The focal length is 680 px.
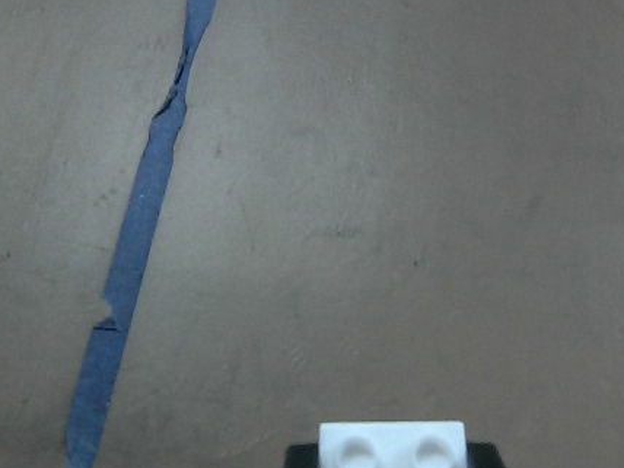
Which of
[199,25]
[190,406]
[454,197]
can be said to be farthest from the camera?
[199,25]

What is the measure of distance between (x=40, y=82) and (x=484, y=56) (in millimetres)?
146

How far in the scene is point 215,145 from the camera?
0.699ft

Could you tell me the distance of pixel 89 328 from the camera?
0.619ft

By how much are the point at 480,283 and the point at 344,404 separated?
2.04 inches

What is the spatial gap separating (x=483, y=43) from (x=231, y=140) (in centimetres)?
9.1

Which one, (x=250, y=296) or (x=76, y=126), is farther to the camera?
(x=76, y=126)

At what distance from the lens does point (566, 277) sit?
0.191 m

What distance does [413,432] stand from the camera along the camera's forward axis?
0.480 ft

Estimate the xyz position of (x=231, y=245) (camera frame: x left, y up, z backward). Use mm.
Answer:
(23, -3, -198)

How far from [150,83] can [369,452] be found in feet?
0.458

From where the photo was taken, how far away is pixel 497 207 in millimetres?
201

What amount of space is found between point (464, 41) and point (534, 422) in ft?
0.415

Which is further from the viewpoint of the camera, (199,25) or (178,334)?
(199,25)

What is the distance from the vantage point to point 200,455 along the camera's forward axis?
17.4 cm

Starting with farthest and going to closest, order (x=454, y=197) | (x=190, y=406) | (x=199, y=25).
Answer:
(x=199, y=25) → (x=454, y=197) → (x=190, y=406)

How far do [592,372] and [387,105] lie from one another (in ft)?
0.333

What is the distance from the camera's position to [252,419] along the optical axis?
0.177 m

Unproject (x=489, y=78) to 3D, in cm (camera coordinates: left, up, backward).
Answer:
(-5.8, 5.1, -22.2)

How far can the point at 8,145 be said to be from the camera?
215 millimetres

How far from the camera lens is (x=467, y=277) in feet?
0.631

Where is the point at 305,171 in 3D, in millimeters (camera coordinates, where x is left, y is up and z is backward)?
(2, 19, -208)
